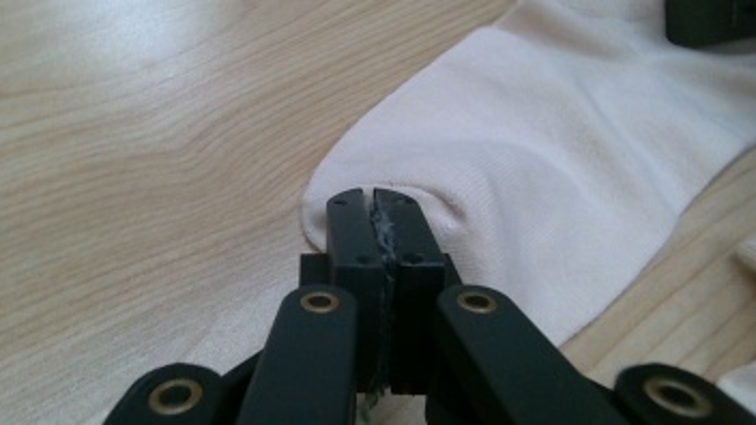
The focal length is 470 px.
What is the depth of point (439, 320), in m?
0.072
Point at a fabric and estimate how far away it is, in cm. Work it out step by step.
Position in the image: (555, 138)
Opposite edges: (449, 51), (657, 250)
Apparent size = √((657 − 449)² + (250 − 51)²) = 288 px
Physical size ≈ 8.5 cm
Distance from the camera = focal length × physical size / apparent size = 470 × 8.5 / 288 = 13.9 cm
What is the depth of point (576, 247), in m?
0.122
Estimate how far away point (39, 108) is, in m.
0.128
